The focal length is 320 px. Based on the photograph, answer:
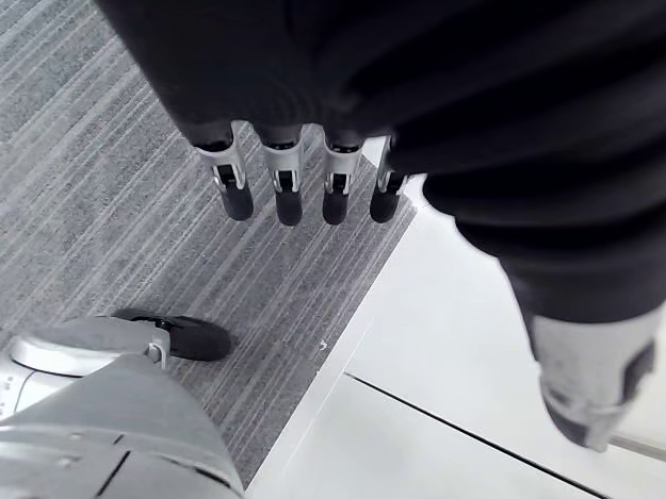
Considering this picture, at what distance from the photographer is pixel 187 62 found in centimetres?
6.4

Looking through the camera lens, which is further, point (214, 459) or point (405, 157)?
point (214, 459)

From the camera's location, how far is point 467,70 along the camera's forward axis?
0.053 m

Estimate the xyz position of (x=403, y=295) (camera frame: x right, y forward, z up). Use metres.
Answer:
(0.120, 0.546, -0.078)

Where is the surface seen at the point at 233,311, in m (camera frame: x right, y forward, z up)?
(-0.172, 0.557, -0.107)

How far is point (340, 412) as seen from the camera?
48.7 cm

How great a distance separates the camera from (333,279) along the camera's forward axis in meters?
0.624

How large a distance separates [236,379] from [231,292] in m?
0.150

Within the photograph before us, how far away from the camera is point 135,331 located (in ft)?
1.100

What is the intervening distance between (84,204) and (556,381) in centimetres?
61.2

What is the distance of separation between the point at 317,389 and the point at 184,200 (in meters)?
0.402

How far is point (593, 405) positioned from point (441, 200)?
0.099 meters

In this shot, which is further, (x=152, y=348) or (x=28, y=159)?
(x=28, y=159)

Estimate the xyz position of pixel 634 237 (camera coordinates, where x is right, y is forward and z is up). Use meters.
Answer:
(0.055, 0.057, 0.002)

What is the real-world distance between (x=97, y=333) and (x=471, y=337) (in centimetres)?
37.0

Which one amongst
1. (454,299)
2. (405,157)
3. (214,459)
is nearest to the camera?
(405,157)

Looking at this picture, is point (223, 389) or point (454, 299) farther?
point (223, 389)

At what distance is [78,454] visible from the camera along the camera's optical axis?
0.115m

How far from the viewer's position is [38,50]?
50.0 cm

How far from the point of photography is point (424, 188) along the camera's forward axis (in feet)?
0.283

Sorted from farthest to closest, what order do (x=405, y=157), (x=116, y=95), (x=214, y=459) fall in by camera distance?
(x=116, y=95)
(x=214, y=459)
(x=405, y=157)

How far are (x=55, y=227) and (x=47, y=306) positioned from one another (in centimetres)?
11.8

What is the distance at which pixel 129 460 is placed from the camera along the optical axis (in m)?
0.120
